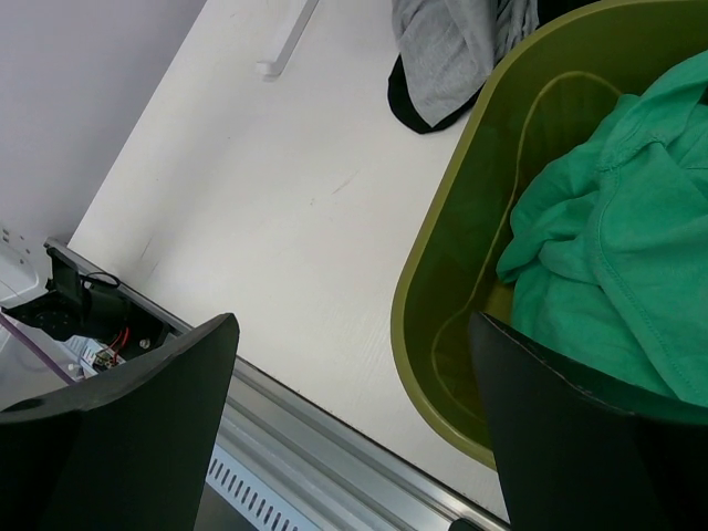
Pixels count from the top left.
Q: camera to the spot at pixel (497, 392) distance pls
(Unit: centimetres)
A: 12.0
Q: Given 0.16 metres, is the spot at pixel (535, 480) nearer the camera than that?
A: yes
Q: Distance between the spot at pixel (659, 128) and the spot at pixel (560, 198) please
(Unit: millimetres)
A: 72
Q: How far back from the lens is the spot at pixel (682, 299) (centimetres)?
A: 18.6
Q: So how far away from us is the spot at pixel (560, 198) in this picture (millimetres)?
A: 271
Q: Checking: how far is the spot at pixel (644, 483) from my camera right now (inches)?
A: 2.4
